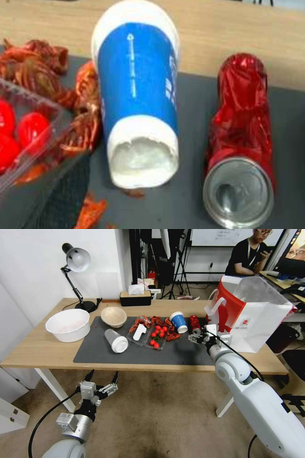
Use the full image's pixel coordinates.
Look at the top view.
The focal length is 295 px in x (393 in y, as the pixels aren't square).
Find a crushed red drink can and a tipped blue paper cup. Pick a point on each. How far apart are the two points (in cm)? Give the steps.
Crushed red drink can: pixel (240, 141), depth ~ 23.2 cm
Tipped blue paper cup: pixel (140, 92), depth ~ 23.8 cm
Gap across the image ~ 8.5 cm
Depth gap = 23.8 - 23.2 = 0.6 cm
Straight-line distance = sqrt(gap across the image**2 + depth gap**2) = sqrt(8.5**2 + 0.6**2) = 8.5 cm
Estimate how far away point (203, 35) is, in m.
0.466
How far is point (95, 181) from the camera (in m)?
0.259
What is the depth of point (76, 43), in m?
0.424
